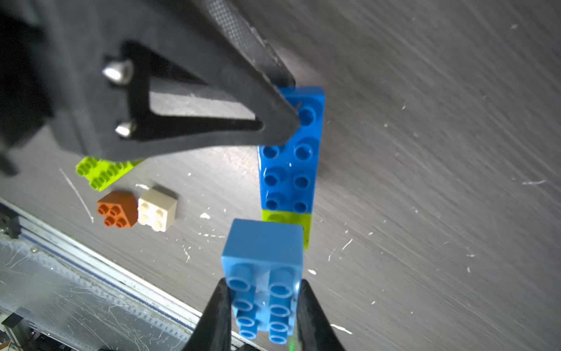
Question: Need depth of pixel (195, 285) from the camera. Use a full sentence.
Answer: From where the picture was taken, pixel (195, 285) is about 29.0 centimeters away.

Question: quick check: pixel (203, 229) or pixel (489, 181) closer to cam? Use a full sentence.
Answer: Comparing how far pixel (203, 229) and pixel (489, 181) are from the camera, the nearer is pixel (489, 181).

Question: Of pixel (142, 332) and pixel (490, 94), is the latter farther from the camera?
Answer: No

